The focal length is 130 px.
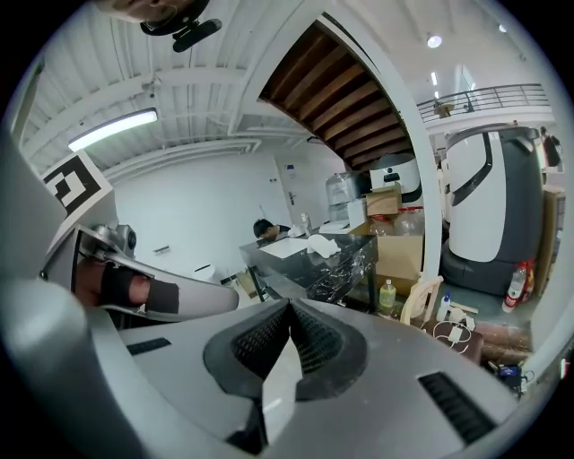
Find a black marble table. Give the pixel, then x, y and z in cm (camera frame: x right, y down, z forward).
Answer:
[345,264], at (21.3, 12.5, 48.8)

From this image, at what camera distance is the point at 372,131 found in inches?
62.32

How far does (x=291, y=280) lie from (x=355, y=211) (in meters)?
1.165

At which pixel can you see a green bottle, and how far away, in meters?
(387, 296), 0.731 meters

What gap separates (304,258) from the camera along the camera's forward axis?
0.613 m

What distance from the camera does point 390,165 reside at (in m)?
1.101

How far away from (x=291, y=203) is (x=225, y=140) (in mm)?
1994

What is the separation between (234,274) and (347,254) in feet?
8.497

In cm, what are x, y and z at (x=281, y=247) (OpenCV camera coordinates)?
(-5.7, 10.5, 89.6)

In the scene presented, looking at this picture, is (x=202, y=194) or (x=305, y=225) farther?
(x=202, y=194)

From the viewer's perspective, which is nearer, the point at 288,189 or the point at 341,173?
the point at 341,173

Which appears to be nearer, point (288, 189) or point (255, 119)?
point (255, 119)

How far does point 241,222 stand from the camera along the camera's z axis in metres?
2.680

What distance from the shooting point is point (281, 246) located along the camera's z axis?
94.2cm

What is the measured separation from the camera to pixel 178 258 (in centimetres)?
204.7

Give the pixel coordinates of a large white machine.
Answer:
(494, 205)

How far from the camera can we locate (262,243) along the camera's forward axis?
120.3cm

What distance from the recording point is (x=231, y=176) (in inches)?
100.57

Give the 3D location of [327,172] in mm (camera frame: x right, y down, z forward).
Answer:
(1192, -1867, 3965)

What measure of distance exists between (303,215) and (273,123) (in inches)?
99.98
